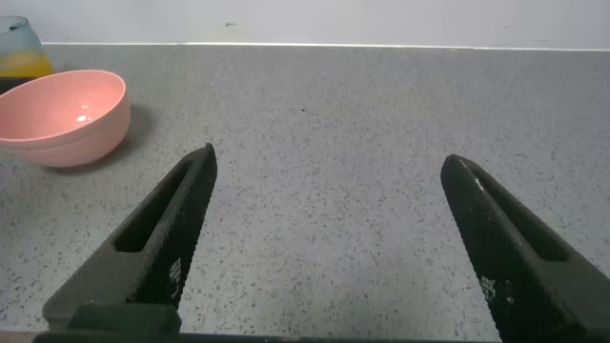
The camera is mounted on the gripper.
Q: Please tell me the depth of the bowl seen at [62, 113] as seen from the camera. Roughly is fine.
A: 41 centimetres
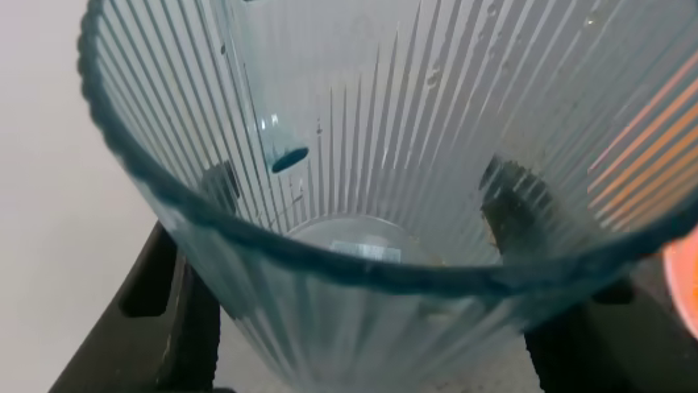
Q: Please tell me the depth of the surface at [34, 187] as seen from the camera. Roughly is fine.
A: 30 centimetres
